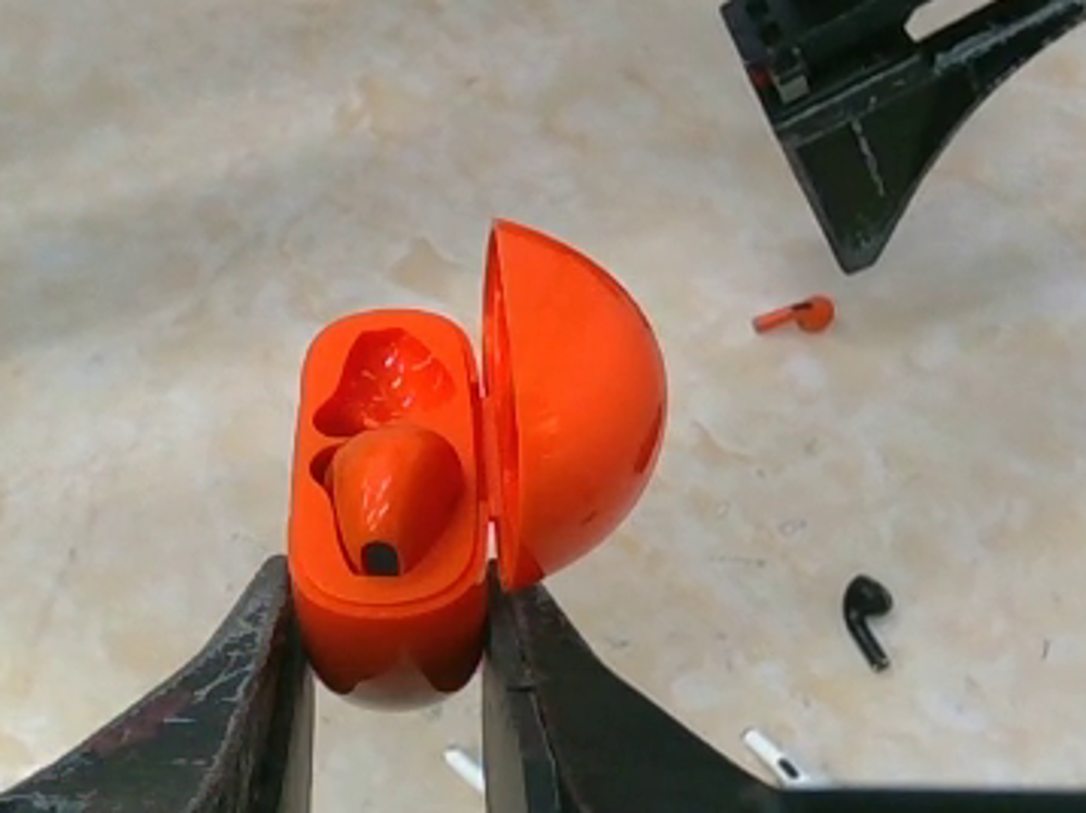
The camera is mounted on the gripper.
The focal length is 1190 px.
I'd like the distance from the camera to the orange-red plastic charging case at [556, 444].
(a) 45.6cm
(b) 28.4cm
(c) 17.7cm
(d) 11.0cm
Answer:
(d) 11.0cm
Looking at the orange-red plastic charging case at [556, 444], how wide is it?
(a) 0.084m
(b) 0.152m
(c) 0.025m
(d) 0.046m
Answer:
(d) 0.046m
